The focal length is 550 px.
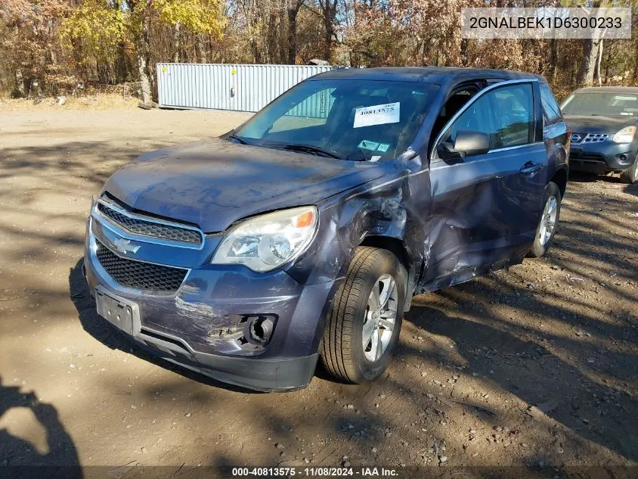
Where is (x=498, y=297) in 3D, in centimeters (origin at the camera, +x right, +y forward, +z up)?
(154, 472, -49)

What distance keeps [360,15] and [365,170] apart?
26330mm

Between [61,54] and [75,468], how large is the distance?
1321 inches

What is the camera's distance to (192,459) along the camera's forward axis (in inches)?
105

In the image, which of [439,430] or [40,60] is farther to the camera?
[40,60]

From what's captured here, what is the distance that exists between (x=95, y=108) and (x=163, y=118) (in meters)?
6.81

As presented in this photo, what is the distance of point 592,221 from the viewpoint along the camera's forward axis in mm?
7147

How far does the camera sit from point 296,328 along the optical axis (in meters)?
2.67

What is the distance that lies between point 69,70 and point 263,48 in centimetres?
1230

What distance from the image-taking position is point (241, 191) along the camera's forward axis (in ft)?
9.53

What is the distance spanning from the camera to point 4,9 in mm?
28708

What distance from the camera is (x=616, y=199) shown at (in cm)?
839

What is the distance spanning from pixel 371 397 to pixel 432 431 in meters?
0.42

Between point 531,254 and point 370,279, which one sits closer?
point 370,279

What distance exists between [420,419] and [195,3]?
99.4ft

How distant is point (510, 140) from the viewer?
4571mm

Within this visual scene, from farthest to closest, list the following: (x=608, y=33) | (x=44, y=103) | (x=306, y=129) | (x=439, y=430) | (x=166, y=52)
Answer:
(x=166, y=52)
(x=44, y=103)
(x=608, y=33)
(x=306, y=129)
(x=439, y=430)

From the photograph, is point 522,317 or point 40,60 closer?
point 522,317

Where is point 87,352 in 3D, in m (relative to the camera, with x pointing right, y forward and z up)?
(-1.49, 3.56, -0.73)

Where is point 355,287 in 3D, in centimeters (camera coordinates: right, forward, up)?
(20, 296, -26)

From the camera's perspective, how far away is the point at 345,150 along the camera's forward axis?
364 cm

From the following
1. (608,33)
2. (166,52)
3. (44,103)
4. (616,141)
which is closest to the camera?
(616,141)

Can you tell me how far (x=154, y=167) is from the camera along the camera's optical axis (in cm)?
341
